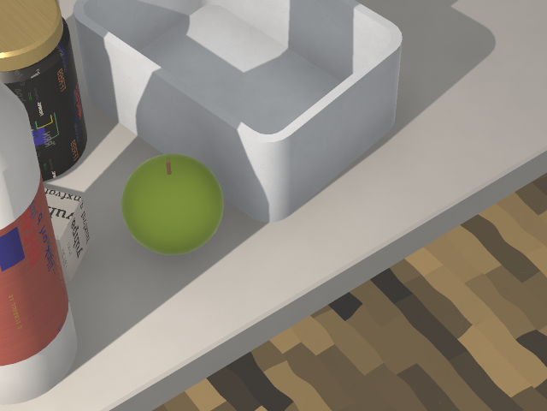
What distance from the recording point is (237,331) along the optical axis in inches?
30.58

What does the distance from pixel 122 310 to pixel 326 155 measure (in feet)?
0.529

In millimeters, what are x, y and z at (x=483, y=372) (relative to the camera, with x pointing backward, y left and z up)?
(-1591, -255, -202)

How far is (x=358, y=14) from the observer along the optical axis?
846 millimetres

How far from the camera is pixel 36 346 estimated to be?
714 mm

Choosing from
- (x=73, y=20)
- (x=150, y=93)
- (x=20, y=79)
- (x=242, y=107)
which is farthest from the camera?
(x=73, y=20)

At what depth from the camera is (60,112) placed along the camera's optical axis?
2.663 ft

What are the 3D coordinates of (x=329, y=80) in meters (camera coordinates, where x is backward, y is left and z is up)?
(-0.905, -0.039, 0.087)

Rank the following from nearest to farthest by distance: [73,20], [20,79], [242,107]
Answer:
[20,79], [242,107], [73,20]

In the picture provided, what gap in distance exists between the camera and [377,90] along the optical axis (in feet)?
2.726

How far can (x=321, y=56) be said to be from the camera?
0.902 meters

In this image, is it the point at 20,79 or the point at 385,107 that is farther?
the point at 385,107

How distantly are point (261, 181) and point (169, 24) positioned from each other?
0.625 ft

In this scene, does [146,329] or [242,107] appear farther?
[242,107]

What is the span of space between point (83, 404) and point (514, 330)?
976mm

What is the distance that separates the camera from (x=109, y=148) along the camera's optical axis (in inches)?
34.25

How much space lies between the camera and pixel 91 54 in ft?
2.803

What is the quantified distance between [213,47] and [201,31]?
0.019 metres

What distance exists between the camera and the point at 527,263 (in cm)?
169.6

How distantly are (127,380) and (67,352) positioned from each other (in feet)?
0.125

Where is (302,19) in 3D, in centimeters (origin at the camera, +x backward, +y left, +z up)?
(-89.2, -2.0, 12.7)

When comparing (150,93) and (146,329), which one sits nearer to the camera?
(146,329)

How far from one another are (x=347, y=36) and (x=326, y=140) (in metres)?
0.091
